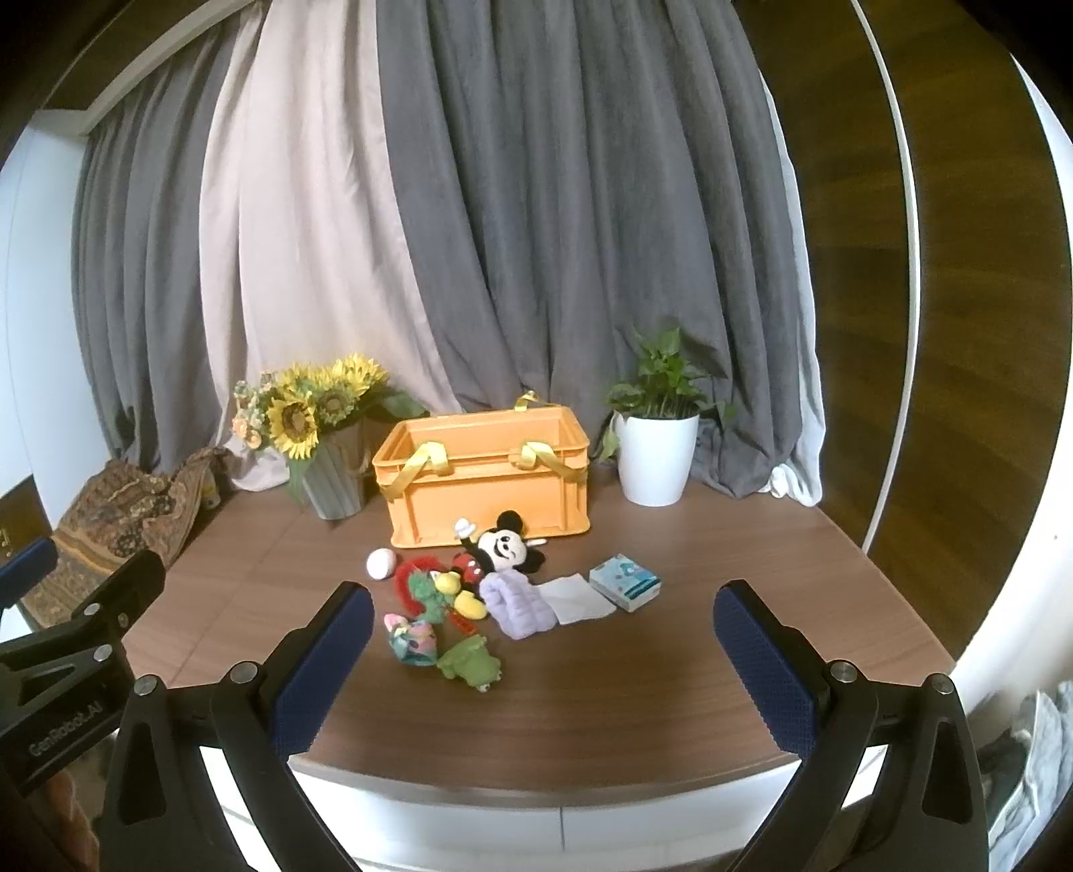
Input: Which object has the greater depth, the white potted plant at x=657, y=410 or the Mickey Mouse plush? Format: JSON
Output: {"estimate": "white potted plant"}
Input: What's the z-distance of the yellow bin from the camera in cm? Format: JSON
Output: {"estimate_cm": 52.4}
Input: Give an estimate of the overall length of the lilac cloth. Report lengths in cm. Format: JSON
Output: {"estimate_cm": 7.9}
